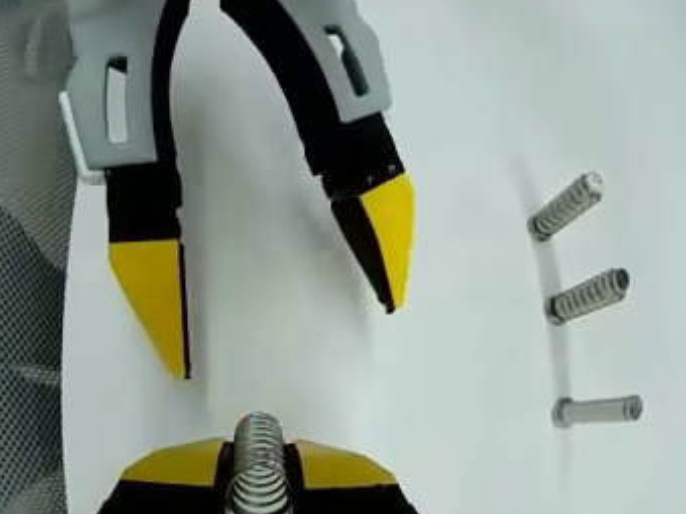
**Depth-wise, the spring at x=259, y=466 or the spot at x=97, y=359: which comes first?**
The spring at x=259, y=466 is in front.

